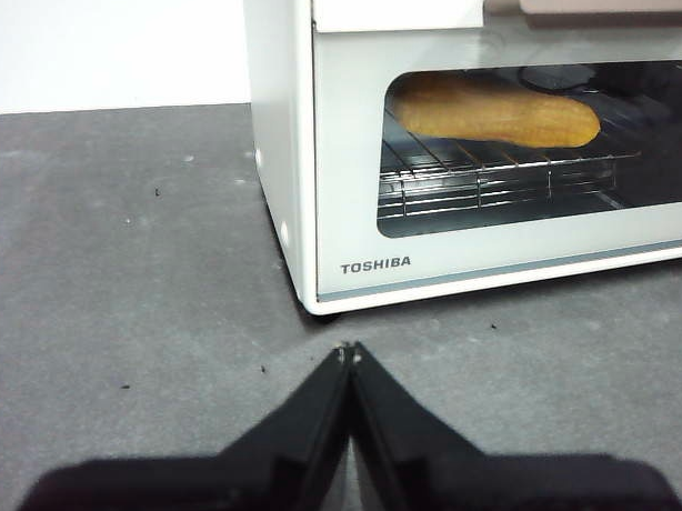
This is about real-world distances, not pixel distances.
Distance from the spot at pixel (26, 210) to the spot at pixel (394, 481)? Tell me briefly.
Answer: approx 46.5 cm
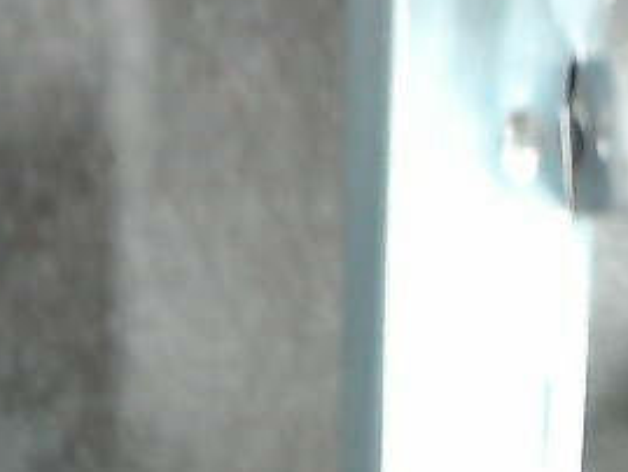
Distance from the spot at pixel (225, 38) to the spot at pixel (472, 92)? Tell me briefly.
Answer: approx 4.3 cm
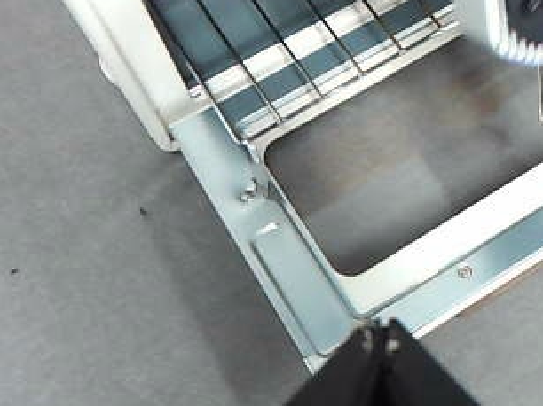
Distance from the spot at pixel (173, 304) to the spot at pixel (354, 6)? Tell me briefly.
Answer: approx 18.4 cm
